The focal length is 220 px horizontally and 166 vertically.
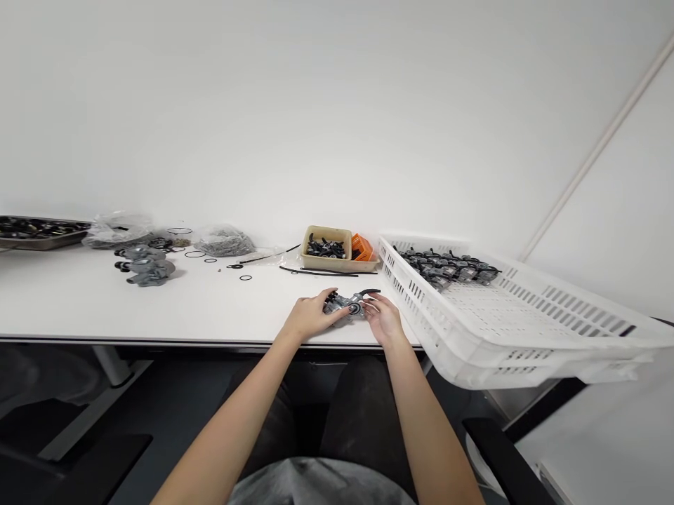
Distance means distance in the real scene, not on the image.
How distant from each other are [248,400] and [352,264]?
0.462 meters

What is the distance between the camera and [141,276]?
49.5cm

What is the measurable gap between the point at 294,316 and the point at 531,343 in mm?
361

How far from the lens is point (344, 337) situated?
0.410 meters

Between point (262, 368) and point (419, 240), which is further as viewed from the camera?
point (419, 240)

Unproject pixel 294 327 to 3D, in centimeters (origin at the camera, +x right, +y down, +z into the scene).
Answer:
(-7.0, 16.6, 37.4)

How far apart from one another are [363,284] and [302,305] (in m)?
0.268

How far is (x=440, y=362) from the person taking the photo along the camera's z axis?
356 mm

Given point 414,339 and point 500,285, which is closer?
point 414,339

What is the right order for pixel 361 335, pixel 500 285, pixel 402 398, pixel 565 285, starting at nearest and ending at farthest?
1. pixel 402 398
2. pixel 361 335
3. pixel 565 285
4. pixel 500 285

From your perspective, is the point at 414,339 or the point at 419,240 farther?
the point at 419,240

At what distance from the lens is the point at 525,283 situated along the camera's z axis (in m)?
0.608

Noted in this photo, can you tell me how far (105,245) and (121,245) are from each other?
3.0 cm

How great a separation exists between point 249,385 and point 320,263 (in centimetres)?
41.9

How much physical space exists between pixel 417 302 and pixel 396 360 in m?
0.160

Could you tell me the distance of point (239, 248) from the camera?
28.15 inches

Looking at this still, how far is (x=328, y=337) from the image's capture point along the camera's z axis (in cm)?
40.6

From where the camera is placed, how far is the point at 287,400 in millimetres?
548

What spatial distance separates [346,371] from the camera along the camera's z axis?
0.652 m

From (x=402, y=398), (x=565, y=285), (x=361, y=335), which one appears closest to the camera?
(x=402, y=398)

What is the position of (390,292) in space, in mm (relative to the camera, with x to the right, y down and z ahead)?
(151, 147, 596)

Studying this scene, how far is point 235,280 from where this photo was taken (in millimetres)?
580

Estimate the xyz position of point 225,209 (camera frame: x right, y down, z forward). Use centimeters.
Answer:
(-46.1, -23.8, 94.9)
